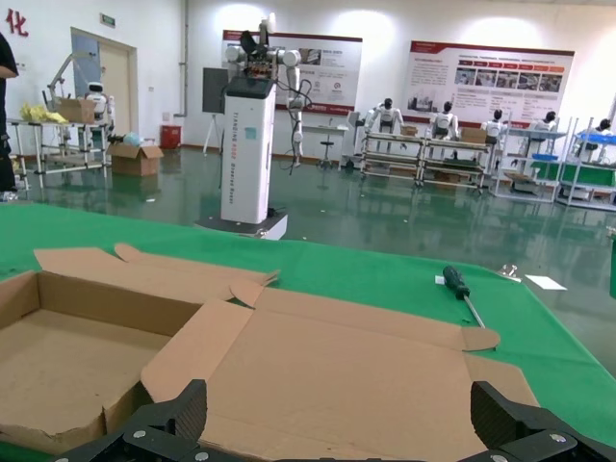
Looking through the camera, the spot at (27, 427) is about 25.6 cm away.
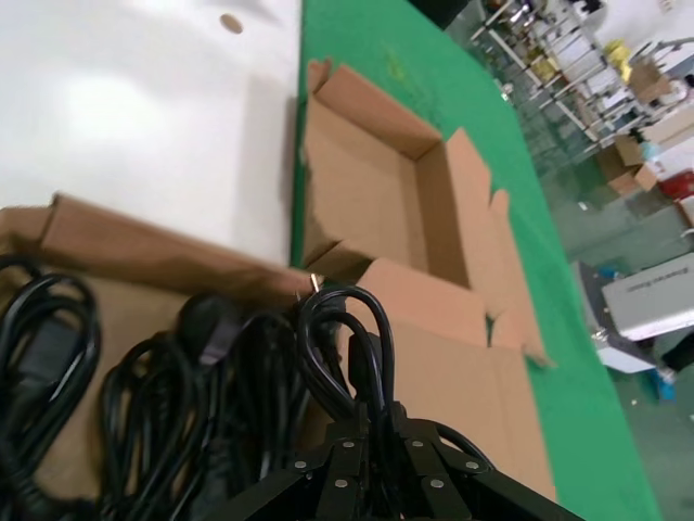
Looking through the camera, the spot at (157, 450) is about 22.9 cm away.
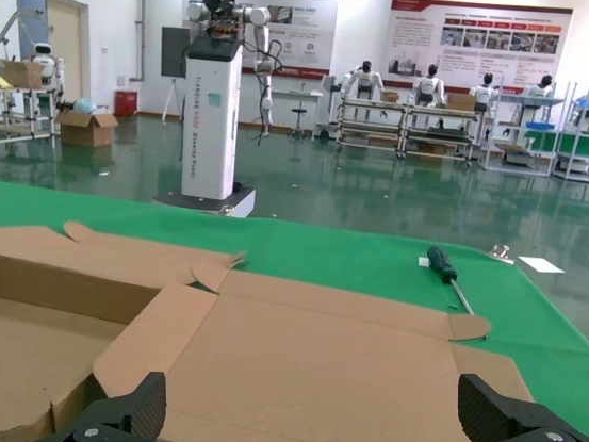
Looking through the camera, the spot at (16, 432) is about 25.4 cm away.
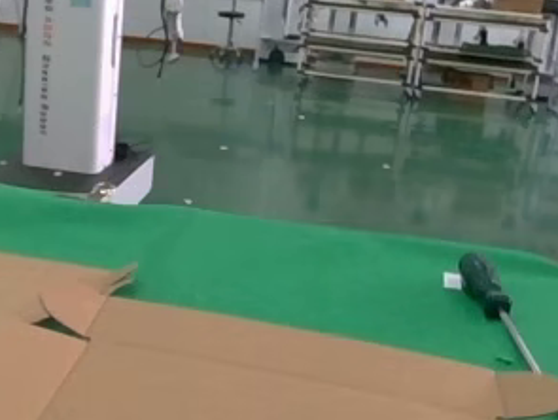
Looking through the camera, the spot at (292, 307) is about 62.7 cm away.
